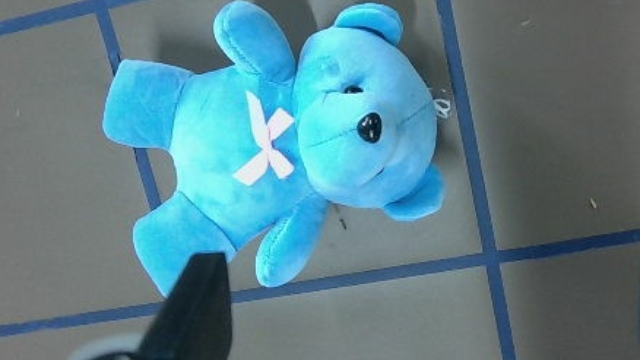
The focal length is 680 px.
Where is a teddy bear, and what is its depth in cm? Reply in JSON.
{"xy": [273, 139], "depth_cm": 41.8}
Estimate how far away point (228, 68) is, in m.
0.44
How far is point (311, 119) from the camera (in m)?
0.40
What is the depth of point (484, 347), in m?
0.49
